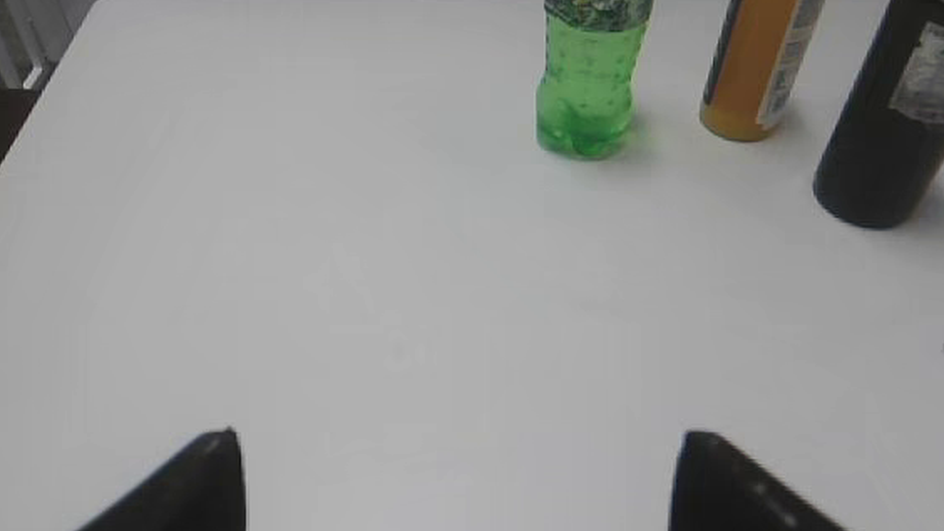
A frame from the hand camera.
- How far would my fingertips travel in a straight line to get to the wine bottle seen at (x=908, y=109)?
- Roughly 14.4 inches.
